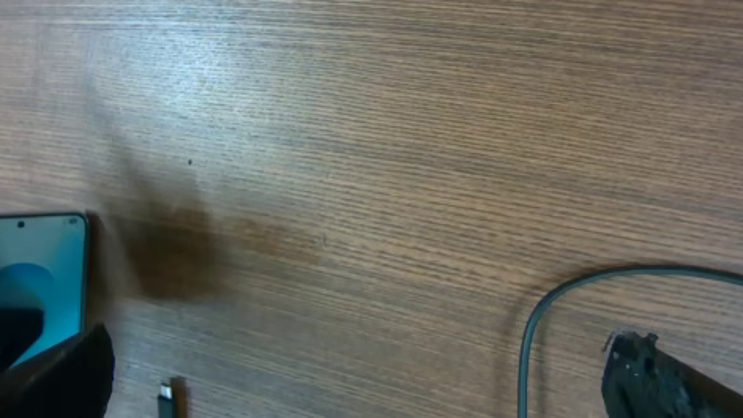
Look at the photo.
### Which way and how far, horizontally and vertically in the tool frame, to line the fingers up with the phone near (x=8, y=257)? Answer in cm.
16.8 centimeters left and 6.7 centimeters down

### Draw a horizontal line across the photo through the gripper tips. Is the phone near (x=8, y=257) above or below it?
Above

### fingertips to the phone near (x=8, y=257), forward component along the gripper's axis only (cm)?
Around 13.0 centimeters

